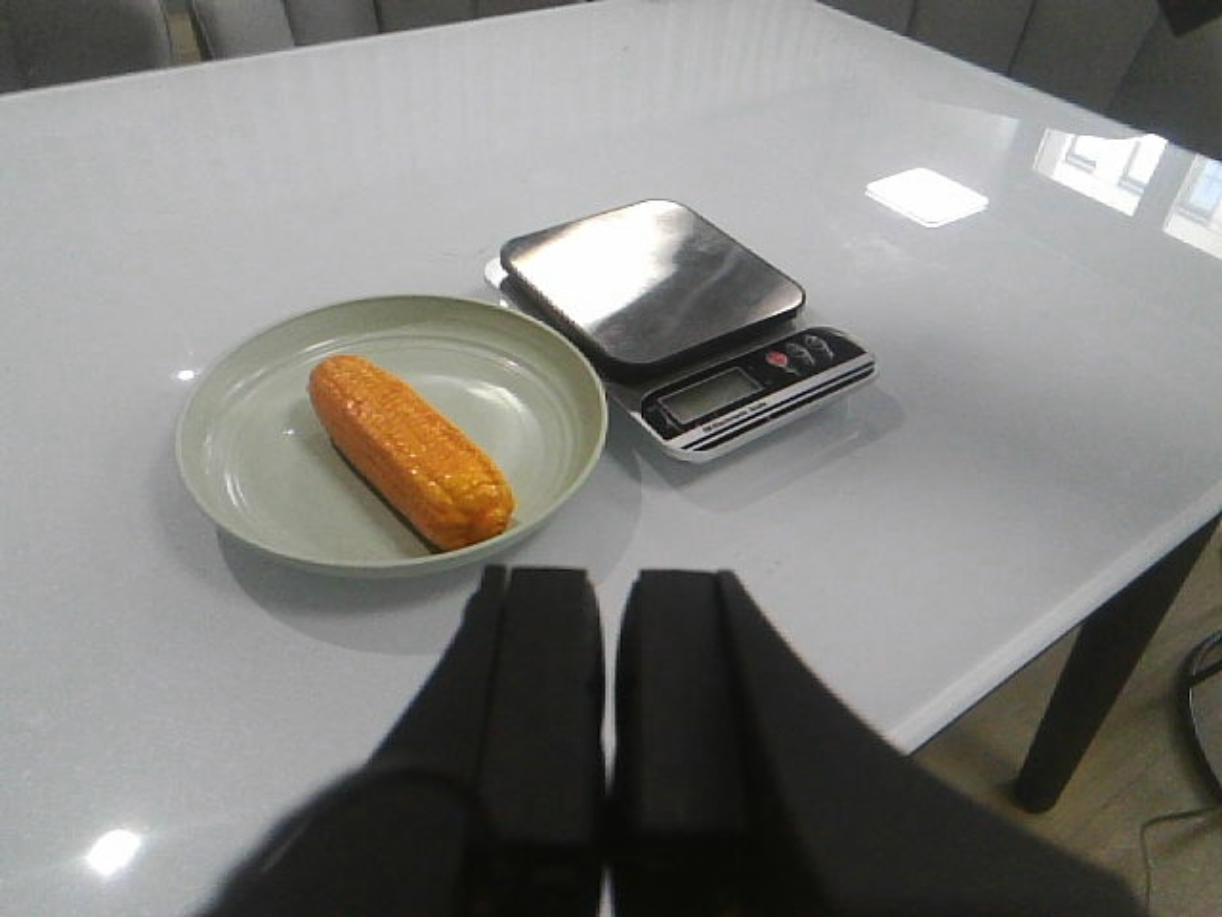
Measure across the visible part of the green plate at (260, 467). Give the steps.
Physical span: about 19.0 cm
Opposite edges: (176, 436), (604, 436)
Apparent span = 604 - 176 = 428 px
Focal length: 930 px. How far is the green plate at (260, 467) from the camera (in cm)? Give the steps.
Depth = focal length * physical span / apparent span = 930 * 19.0 / 428 = 41.3 cm
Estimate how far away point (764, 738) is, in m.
0.078
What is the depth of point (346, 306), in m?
0.509
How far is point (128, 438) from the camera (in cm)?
45.9
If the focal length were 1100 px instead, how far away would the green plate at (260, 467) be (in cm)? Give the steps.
Depth = focal length * physical span / apparent span = 1100 * 19.0 / 428 = 48.8 cm
